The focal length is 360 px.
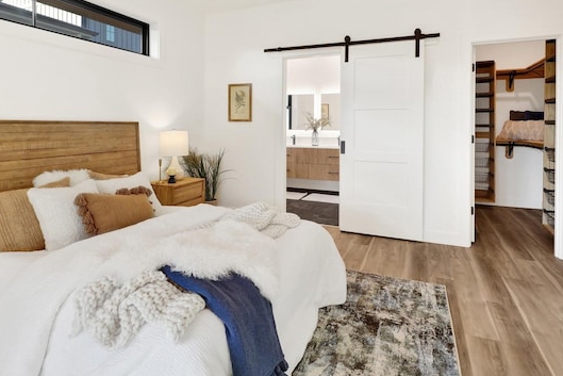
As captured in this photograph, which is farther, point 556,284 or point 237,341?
point 556,284

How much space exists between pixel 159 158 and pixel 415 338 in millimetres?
3234

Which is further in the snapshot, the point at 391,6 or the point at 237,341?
the point at 391,6

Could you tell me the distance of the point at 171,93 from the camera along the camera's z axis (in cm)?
433

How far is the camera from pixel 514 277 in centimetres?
308

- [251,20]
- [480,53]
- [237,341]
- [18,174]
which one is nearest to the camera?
[237,341]

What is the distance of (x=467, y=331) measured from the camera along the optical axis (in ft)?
7.41

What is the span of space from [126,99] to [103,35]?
0.63 meters

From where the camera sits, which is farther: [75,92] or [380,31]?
[380,31]

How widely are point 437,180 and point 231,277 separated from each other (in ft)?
10.3

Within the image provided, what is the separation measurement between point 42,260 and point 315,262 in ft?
4.76

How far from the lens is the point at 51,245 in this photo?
221cm

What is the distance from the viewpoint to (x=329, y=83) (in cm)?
687

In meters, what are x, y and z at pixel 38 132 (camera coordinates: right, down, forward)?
(-1.92, -0.44, 2.83)

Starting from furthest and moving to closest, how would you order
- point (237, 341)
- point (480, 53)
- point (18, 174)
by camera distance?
point (480, 53) → point (18, 174) → point (237, 341)

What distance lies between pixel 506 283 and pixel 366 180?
1.76m

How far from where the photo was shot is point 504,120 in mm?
5628

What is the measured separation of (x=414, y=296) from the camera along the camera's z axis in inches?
105

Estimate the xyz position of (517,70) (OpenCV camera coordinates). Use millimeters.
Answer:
(3482, -1730, 5332)

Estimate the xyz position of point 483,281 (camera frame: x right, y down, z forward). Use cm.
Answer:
(165, 76, 300)

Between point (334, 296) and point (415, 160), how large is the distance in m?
2.14

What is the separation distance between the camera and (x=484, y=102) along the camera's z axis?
19.0 ft

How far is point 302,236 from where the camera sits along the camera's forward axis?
7.43ft
